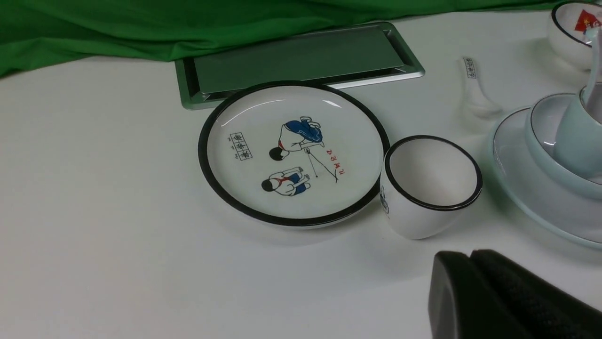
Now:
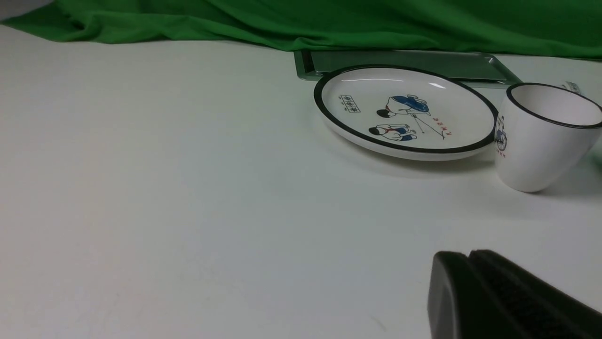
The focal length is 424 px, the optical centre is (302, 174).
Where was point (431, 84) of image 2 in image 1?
[324, 101]
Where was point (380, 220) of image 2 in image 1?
[276, 314]
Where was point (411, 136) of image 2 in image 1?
[304, 186]
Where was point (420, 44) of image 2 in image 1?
[314, 26]
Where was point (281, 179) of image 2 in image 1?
[174, 281]
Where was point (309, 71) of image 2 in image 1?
[194, 94]
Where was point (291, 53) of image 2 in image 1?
[172, 65]
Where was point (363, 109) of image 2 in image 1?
[255, 152]
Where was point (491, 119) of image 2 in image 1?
[380, 152]
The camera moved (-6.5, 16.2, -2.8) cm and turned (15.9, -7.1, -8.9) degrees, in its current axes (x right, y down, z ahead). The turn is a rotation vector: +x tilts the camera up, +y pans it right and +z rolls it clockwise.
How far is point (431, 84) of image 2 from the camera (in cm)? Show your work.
Match in image 1: (324, 101)
Lens distortion: small
Without the rotation = (324, 101) rotated by (-15.9, 7.1, 8.9) degrees = (379, 227)
Shift in y = 227 - 84 = 143 px
Pixels from centre = 227 - 174 = 53 px
Depth = (focal length * move down - pixels from centre * move ahead) / shift = (424 * 16.2 - 53 * (-2.8)) / 143 = (6868.8 - (-148.4)) / 143 = 7017.2 / 143 = 49.1 cm
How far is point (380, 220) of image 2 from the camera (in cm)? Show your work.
Match in image 1: (276, 314)
Lens distortion: small
Without the rotation = (276, 314) rotated by (-15.9, 7.1, 8.9) degrees = (294, 458)
Shift in y = 458 - 220 = 238 px
Pixels from centre = 458 - 174 = 284 px
Depth = (focal length * move down - pixels from centre * move ahead) / shift = (424 * 16.2 - 284 * (-2.8)) / 238 = (6868.8 - (-795.2)) / 238 = 7664 / 238 = 32.2 cm
